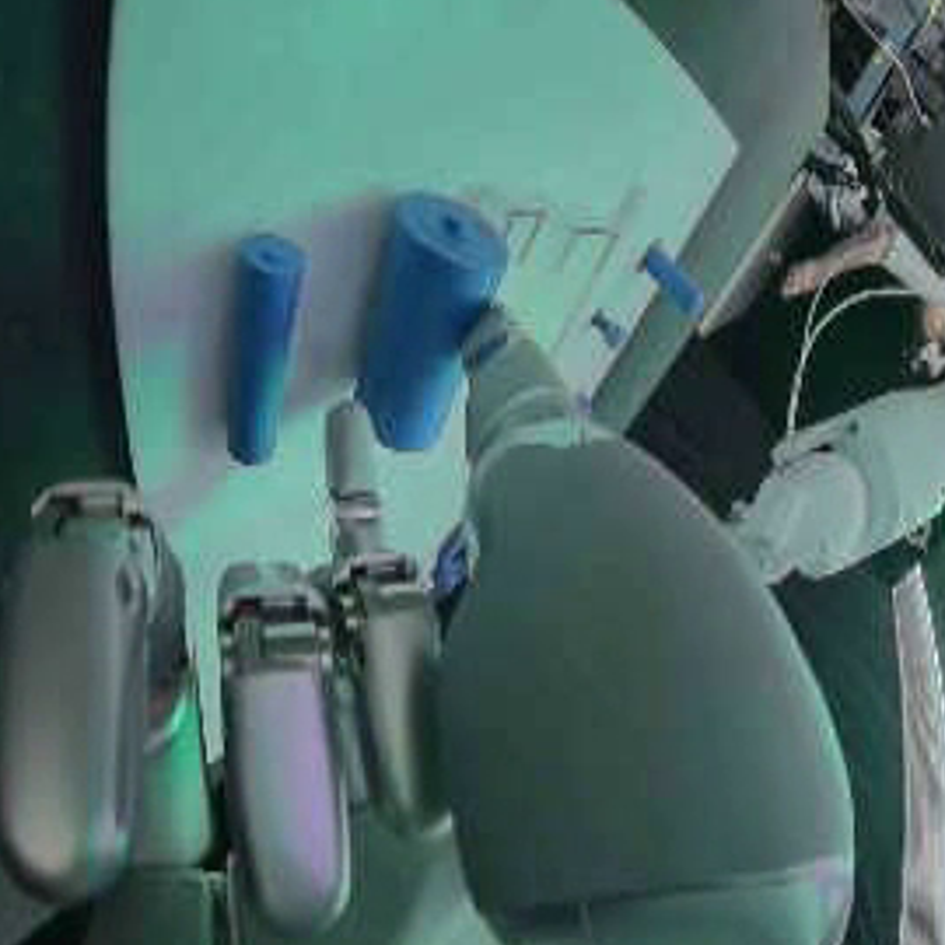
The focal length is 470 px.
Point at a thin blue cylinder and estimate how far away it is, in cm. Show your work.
Pixel: (264, 348)
Opposite edges: (246, 464), (275, 235)
Size in pixels = sqrt((275 - 246)**2 + (464 - 235)**2) = 231 px
Real size ~ 5.0 cm
Depth = focal length * real size / size in pixels = 470 * 5.0 / 231 = 10.2 cm
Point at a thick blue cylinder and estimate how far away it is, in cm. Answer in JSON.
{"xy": [425, 316], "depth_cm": 12.0}
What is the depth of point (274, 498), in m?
0.166
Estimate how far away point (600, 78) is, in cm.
13.9
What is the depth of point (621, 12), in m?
0.121
